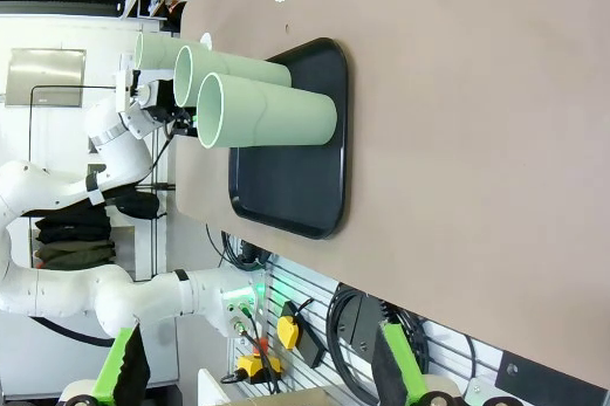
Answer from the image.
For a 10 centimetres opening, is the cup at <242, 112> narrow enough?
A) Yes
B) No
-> A)
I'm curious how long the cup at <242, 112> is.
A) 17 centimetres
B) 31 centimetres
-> A)
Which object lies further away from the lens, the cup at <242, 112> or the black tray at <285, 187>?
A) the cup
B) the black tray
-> B)
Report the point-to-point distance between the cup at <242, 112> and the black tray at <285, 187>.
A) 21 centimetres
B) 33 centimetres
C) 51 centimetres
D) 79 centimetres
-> A)
